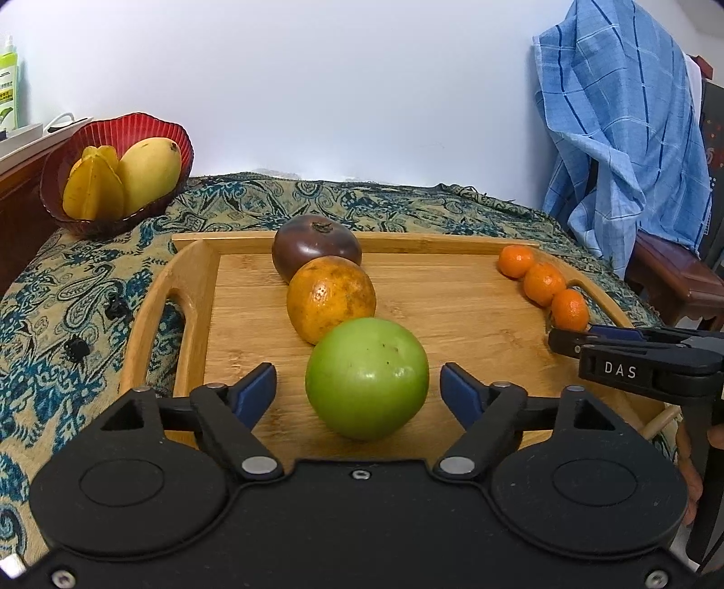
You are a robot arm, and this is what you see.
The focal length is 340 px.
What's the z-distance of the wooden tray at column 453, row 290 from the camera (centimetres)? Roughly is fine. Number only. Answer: 28
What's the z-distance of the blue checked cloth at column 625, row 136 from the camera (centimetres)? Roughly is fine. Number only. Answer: 47
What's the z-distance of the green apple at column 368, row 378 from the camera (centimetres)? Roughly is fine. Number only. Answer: 14
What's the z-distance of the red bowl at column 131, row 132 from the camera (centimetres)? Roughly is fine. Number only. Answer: 38
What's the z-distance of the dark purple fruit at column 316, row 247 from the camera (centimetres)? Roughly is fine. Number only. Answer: 23
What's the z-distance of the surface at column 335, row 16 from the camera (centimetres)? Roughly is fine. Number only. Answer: 45
